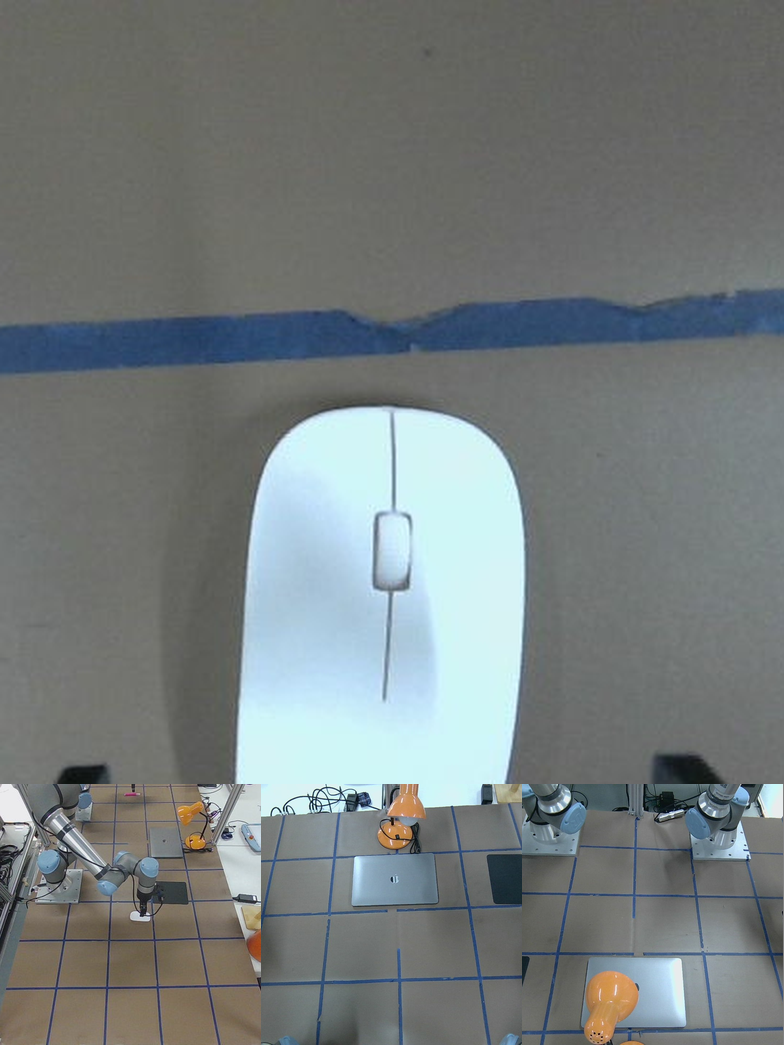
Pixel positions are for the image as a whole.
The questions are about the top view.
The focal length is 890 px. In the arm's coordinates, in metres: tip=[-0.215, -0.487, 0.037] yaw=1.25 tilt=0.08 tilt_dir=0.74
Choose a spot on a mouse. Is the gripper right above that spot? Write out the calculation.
Mouse: pixel (383, 698)
Going straight down, the gripper lands at: (351, 693)
Offset right in the picture ≈ 0.007 m
Offset up in the picture ≈ -0.001 m
Picture right, in the arm's axes = (cos(yaw), sin(yaw)) = (cos(1.25), sin(1.25)) = (0.315, 0.949)
Picture up, in the arm's axes = (-sin(yaw), cos(yaw)) = (-0.949, 0.315)
Move = offset right * picture right + offset up * picture up = 0.007 * (0.315, 0.949) + (-0.001) * (-0.949, 0.315) = (0.003, 0.006) m
Goal = tip + move = (-0.215, -0.487) + (0.003, 0.006) = (-0.212, -0.481) m
Distance to move = sqrt(0.003^2 + 0.006^2) = 0.007 m
Lined up (within 0.02 m)? 0.007 < 0.02, so yes
